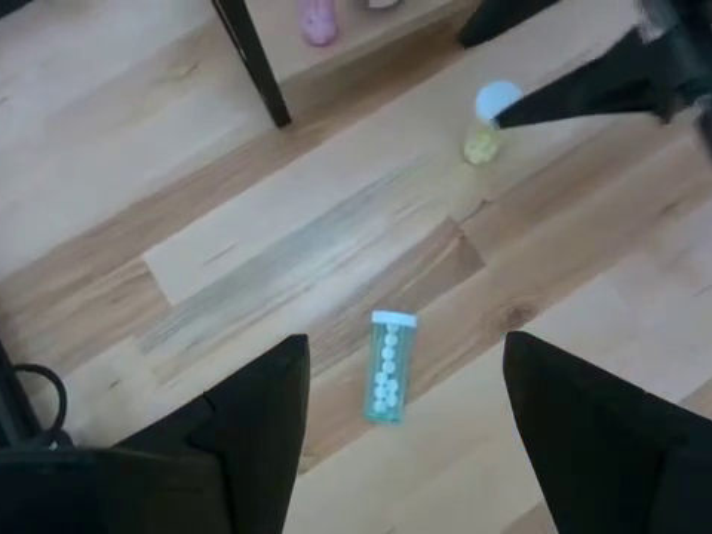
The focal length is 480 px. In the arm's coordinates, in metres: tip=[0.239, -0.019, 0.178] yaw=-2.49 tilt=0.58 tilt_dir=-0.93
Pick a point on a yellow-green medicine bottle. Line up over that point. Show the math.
Yellow-green medicine bottle: pixel (500, 94)
Spot straight below the gripper: (380, 372)
Offset right in the image ≈ 0.068 m
Offset up in the image ≈ 0.150 m
Image right, in the arm's axes = (cos(yaw), sin(yaw)) = (cos(-2.49), sin(-2.49)) = (-0.795, -0.606)
Image up, in the arm's axes = (-sin(yaw), cos(yaw)) = (0.606, -0.795)
Move = offset right * image right + offset up * image up = 0.068 * (-0.795, -0.606) + 0.150 * (0.606, -0.795) = (0.037, -0.160) m
Target = tip + move = (0.239, -0.019) + (0.037, -0.160) = (0.276, -0.179) m
Length of the move = sqrt(0.037^2 + (-0.160)^2) = 0.164 m
Lined up before the move (within 0.02 m)? 0.164 >= 0.02, so no
